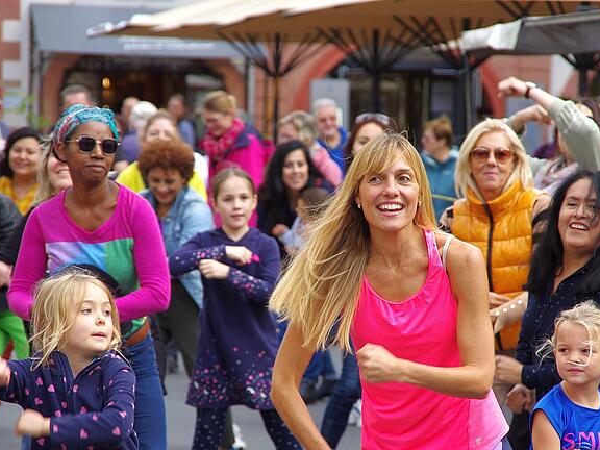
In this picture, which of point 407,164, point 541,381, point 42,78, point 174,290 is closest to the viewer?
point 407,164

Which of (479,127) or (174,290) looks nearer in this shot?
(479,127)

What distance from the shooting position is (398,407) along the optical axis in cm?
652

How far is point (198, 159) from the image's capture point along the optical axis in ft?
52.8

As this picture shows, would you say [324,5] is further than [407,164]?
Yes

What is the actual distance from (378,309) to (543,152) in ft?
41.9

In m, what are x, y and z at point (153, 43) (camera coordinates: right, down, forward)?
(-2.66, -3.30, 40.87)

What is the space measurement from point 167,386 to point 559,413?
9.63 metres

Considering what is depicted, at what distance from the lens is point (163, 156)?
1331cm

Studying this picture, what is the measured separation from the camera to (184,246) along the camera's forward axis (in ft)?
39.6

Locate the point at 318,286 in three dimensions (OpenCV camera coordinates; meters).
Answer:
(0.05, 0.18, 6.66)

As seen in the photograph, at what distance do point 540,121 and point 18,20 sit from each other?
3331cm

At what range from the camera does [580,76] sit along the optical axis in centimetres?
2042

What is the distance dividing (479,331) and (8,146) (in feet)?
27.3

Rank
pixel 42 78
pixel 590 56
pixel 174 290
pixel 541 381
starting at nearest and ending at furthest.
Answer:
pixel 541 381
pixel 174 290
pixel 590 56
pixel 42 78

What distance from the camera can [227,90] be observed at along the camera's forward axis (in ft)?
146

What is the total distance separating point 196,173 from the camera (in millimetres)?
14644

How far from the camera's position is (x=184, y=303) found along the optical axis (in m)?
13.5

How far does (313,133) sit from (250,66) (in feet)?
79.8

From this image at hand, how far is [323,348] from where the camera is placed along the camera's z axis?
6707 millimetres

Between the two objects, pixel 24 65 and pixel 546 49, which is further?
pixel 24 65

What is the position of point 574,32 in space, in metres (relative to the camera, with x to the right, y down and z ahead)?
(1.65, -1.15, 13.47)

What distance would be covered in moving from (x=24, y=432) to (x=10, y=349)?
6492mm
